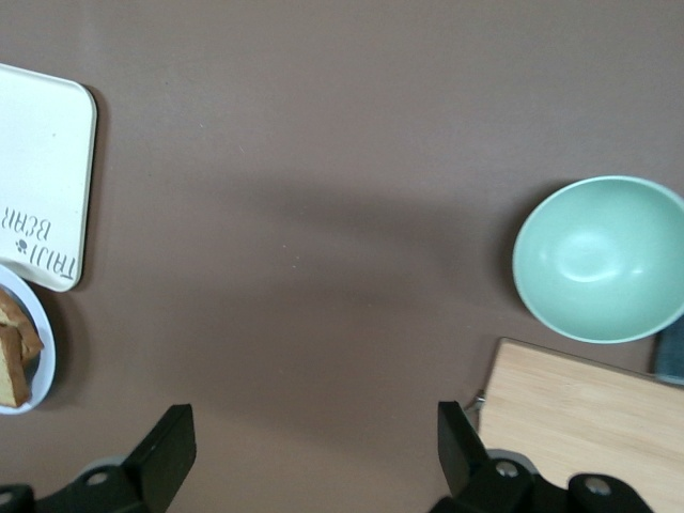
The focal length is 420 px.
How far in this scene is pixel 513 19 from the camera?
0.360 metres

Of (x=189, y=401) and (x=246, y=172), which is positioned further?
(x=189, y=401)

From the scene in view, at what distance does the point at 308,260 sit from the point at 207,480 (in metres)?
0.332

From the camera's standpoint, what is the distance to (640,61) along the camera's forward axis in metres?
0.340

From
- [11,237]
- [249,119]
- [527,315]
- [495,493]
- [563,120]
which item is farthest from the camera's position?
[11,237]

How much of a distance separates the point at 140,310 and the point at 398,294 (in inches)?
12.99

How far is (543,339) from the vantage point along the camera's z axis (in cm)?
39.6

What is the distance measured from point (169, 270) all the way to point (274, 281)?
0.139 m

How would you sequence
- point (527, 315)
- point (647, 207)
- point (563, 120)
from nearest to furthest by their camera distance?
point (647, 207), point (563, 120), point (527, 315)

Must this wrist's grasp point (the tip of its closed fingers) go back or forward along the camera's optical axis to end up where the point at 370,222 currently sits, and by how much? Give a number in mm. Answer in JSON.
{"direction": "forward", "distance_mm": 260}

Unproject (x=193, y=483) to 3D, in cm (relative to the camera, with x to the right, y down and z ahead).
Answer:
(-20.0, 29.9, 54.4)

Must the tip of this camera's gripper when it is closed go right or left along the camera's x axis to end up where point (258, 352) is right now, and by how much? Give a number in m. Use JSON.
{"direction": "left", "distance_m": 0.090}

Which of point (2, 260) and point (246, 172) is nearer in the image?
point (246, 172)

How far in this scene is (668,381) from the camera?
36.5 cm

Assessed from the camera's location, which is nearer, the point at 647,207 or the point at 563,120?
the point at 647,207

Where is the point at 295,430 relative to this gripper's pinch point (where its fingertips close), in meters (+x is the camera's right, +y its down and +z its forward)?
(-0.047, 0.144, 0.323)

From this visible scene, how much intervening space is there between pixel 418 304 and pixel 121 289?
1.232 ft

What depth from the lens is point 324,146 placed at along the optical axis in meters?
0.424

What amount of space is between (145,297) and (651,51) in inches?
22.69

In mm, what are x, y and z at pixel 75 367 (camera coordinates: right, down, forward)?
(-375, 152, 571)

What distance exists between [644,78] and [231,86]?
386 mm

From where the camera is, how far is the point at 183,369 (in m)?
0.519

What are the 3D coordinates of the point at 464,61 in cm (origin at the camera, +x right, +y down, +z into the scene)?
(11.0, -18.0, 37.6)

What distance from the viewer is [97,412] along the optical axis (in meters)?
0.572

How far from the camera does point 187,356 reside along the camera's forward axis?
1.685 ft

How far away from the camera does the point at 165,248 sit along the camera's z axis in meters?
0.497

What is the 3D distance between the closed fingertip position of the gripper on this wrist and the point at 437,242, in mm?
276
